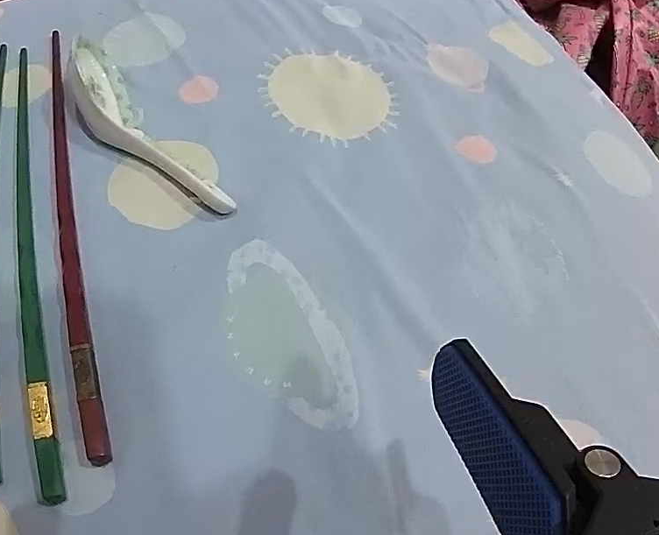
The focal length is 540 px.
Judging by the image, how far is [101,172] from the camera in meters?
0.21

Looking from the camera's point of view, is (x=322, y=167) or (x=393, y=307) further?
(x=322, y=167)

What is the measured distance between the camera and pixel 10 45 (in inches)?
9.88

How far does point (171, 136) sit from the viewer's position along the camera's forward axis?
8.88 inches

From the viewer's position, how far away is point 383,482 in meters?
0.16

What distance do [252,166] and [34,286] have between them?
0.10 metres

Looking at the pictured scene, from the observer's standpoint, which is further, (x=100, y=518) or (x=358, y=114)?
(x=358, y=114)

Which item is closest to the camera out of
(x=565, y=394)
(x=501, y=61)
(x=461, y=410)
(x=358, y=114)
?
(x=461, y=410)

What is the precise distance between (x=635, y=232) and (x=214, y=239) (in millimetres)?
197

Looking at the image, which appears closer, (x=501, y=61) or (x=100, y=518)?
(x=100, y=518)

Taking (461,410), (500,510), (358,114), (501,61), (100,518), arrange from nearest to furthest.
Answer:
(500,510), (461,410), (100,518), (358,114), (501,61)

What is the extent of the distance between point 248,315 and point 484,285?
0.09 meters

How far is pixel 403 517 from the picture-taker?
15.4 centimetres

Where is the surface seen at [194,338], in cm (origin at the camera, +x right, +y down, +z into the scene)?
(-4.4, 2.4, 17.7)

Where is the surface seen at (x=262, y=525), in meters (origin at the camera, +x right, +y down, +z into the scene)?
(-0.016, 0.076, 0.147)

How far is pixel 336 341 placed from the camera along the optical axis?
185 mm

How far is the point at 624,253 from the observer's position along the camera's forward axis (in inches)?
8.89

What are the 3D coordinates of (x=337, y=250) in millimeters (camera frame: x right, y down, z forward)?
(3, -6, 205)

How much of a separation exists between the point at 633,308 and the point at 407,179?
0.382ft

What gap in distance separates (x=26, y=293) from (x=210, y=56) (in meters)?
0.16

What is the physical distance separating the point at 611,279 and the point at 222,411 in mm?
169

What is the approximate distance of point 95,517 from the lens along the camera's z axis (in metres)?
0.14

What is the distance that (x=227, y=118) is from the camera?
23.6 cm
